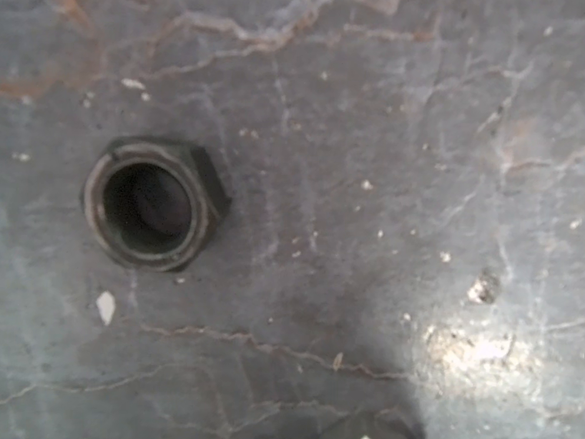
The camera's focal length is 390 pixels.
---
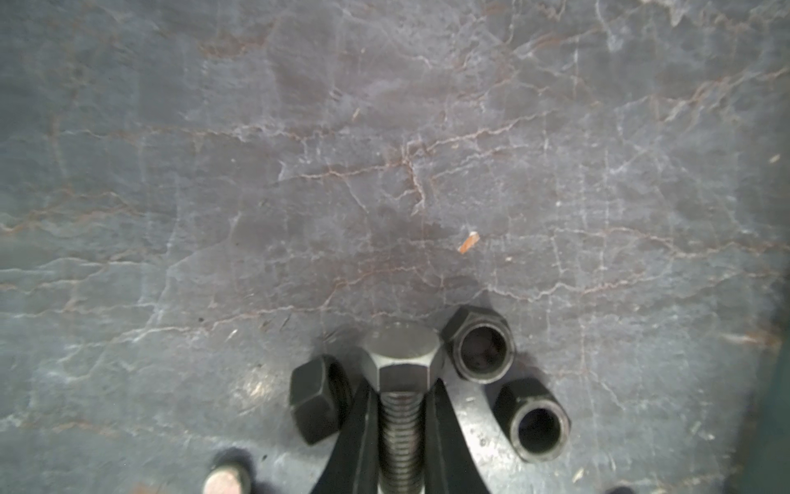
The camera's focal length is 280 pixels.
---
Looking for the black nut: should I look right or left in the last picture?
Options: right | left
right
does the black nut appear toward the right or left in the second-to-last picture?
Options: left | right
left
